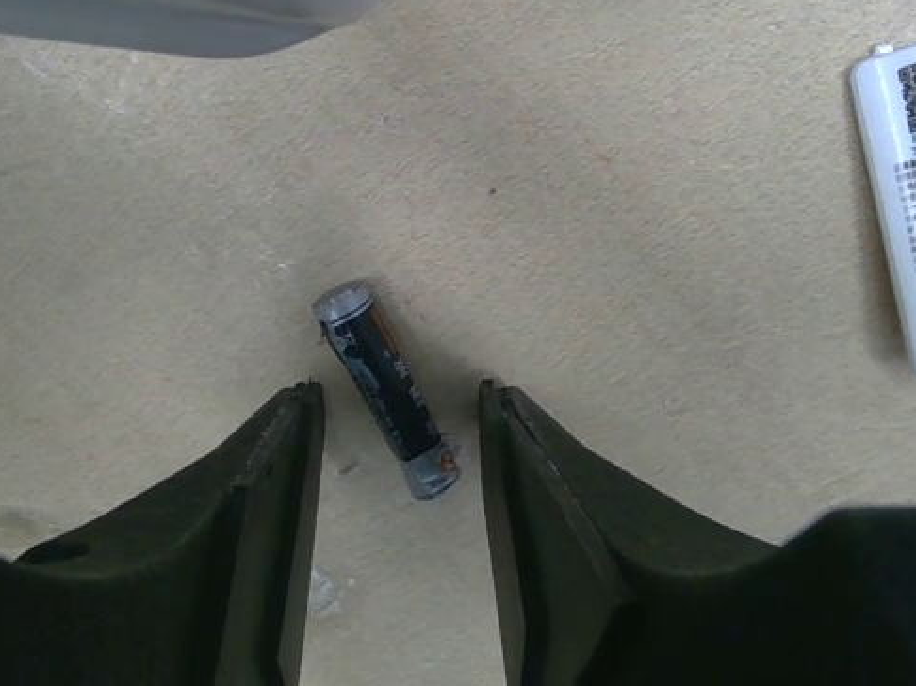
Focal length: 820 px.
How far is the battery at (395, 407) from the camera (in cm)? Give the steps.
Actual size ≈ 4.3 cm
Edge pixels: (335, 287), (438, 493)
Size in pixels = √((438 - 335)² + (493 - 287)²) = 230 px
Depth = focal length · actual size / size in pixels = 820 · 4.3 / 230 = 15.3 cm
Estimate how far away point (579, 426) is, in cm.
15.4
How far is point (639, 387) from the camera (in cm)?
15.1
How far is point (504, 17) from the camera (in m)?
0.13
